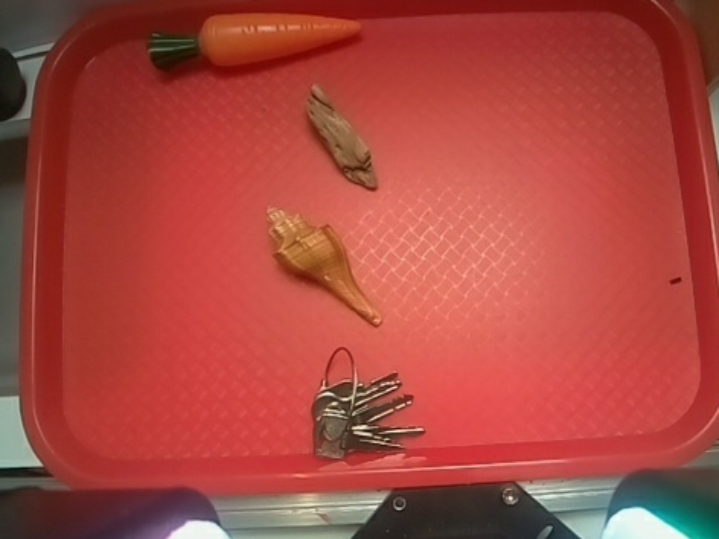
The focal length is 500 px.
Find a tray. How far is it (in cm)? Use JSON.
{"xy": [547, 233], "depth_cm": 29.6}
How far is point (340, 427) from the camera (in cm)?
27.8
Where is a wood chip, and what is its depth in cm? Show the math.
Pixel: (341, 137)
Edges: (309, 96), (375, 189)
Apparent span = √((375 − 309)² + (189 − 96)²) = 114 px
True span ≈ 6.6 cm
Distance from the camera = focal length × true span / apparent span = 500 × 6.6 / 114 = 28.9 cm
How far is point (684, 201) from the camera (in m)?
0.295
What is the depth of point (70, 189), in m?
0.305
